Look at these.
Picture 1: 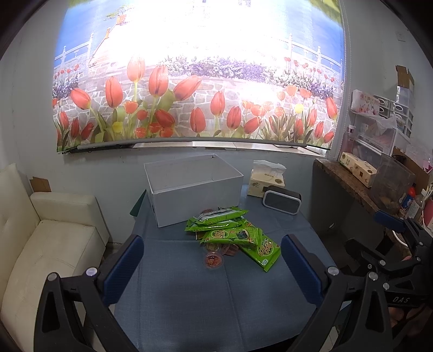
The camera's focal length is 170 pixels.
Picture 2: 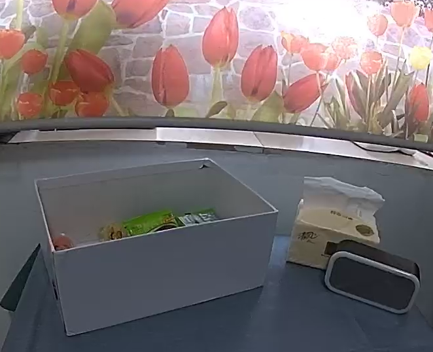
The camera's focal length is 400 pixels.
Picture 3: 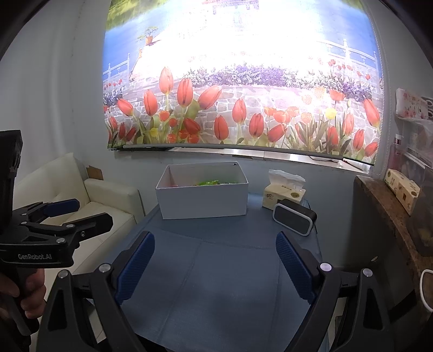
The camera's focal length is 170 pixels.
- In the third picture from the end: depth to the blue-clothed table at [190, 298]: 0.294 metres
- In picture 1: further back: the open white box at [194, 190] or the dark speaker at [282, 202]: the dark speaker
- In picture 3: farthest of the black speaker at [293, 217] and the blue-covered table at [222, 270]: the black speaker
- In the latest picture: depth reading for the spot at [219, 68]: 0.539 metres
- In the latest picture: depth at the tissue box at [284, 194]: 0.516 metres
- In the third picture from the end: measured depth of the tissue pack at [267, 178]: 0.602 metres
